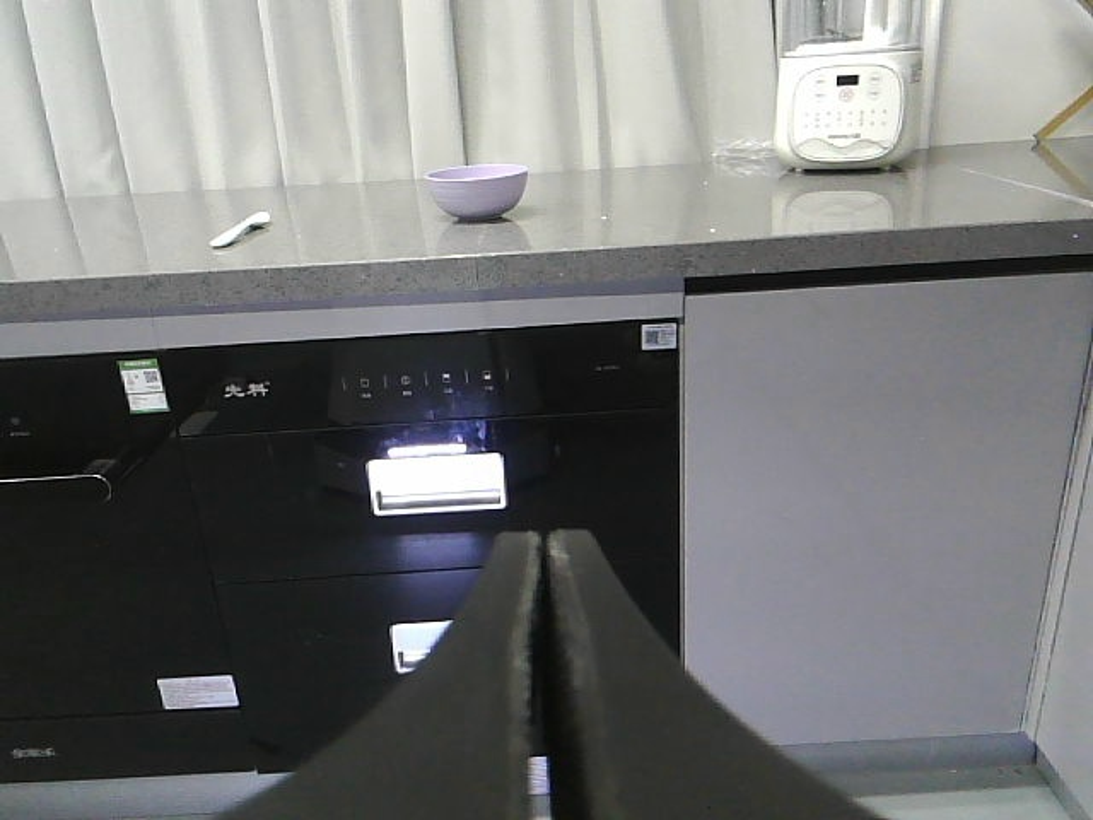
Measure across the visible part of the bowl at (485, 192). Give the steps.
Actual size ≈ 11.4 cm
Opposite edges: (431, 192), (523, 192)
Apparent size = 523 - 431 = 92 px
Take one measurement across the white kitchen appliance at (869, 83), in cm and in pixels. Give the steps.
Actual size ≈ 19.4 cm
Opposite edges: (777, 82), (920, 85)
Apparent size = sqrt((920 - 777)^2 + (85 - 82)^2) = 143 px
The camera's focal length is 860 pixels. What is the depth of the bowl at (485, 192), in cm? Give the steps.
Distance from the camera = focal length * actual size / apparent size = 860 * 11.4 / 92 = 106.6 cm
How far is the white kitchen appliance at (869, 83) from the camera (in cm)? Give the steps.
Distance from the camera = focal length * actual size / apparent size = 860 * 19.4 / 143 = 116.7 cm
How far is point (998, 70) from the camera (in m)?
1.440
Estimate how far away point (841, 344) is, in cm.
96.4
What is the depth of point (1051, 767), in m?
1.154
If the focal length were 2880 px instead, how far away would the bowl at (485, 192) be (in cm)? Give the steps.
Distance from the camera = focal length * actual size / apparent size = 2880 * 11.4 / 92 = 356.9 cm
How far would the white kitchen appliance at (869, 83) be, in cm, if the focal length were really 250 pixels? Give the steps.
Distance from the camera = focal length * actual size / apparent size = 250 * 19.4 / 143 = 33.9 cm
